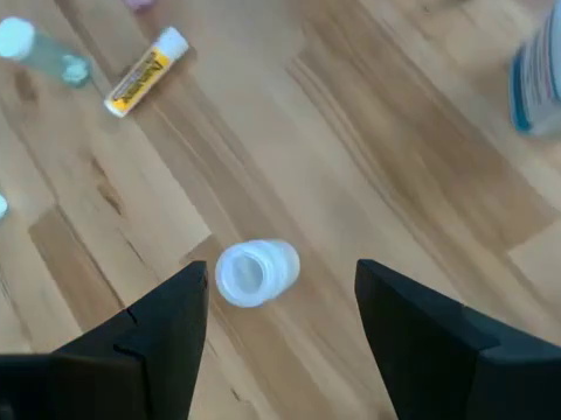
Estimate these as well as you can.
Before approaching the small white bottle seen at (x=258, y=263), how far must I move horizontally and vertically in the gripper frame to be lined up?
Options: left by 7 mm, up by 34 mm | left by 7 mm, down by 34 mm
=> left by 7 mm, down by 34 mm
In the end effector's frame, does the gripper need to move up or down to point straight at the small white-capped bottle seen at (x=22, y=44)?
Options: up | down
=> up
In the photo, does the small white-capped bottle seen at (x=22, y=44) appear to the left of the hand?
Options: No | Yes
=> Yes
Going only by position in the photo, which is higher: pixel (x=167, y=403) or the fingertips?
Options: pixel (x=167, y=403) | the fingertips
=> the fingertips
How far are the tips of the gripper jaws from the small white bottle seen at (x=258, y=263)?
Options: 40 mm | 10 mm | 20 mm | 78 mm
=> 78 mm
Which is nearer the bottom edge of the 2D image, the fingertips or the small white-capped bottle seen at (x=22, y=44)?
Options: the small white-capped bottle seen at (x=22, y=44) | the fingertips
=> the fingertips
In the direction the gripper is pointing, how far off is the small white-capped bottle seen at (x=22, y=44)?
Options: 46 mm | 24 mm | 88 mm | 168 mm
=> 168 mm
